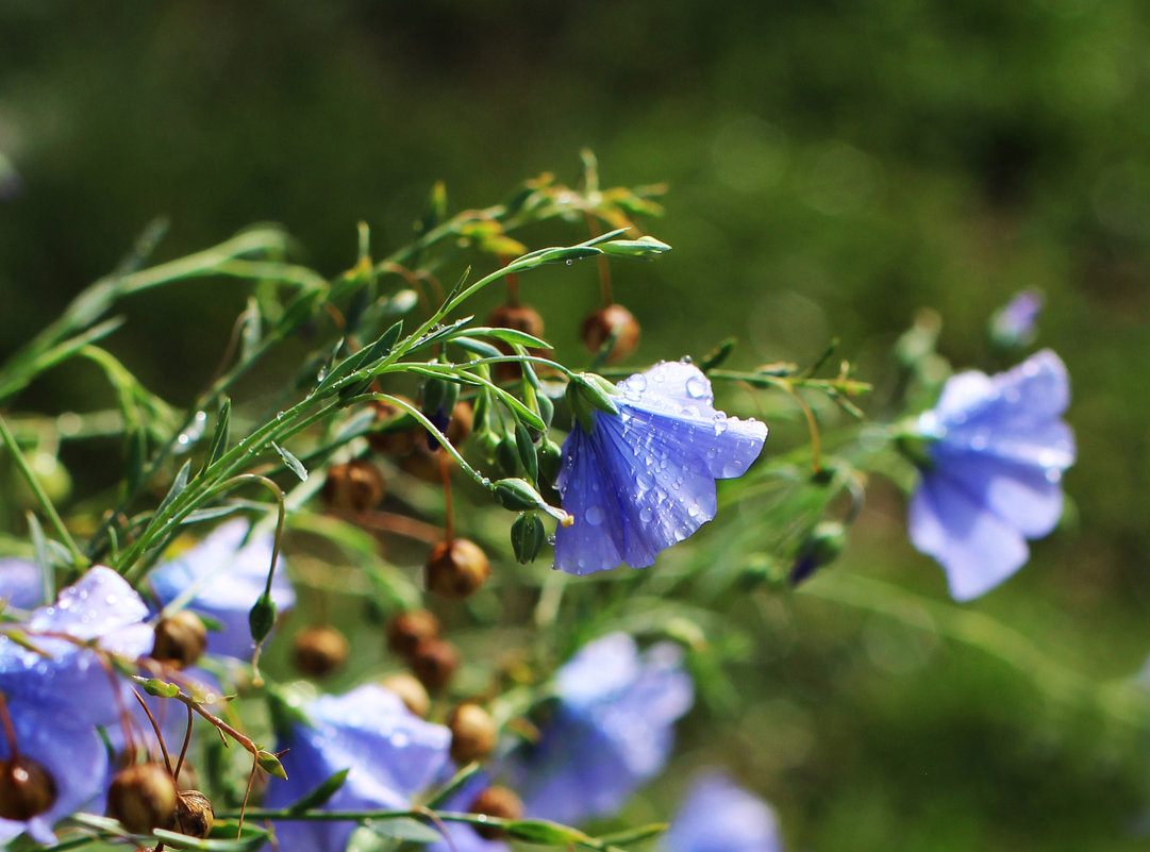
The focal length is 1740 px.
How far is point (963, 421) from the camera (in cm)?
20.1
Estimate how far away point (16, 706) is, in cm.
15.2
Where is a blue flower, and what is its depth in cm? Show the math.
Pixel: (993, 471)
Edge pixels: (953, 596), (1032, 356)
Size in the image = √((1032 − 953)² + (596 − 356)²) = 253 px
True size ≈ 2.9 cm
Depth = focal length × true size / size in the image = 1740 × 2.9 / 253 = 19.9 cm
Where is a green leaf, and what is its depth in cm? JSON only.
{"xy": [544, 833], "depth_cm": 16.0}
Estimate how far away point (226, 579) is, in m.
0.191
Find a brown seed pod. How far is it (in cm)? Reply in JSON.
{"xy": [519, 324], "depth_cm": 18.4}
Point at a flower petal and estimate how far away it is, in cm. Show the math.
Pixel: (964, 538)
Edge pixels: (917, 491), (1004, 579)
Size in the image = √((1004 − 917)² + (579 − 491)²) = 124 px
True size ≈ 1.4 cm
Depth = focal length × true size / size in the image = 1740 × 1.4 / 124 = 19.6 cm
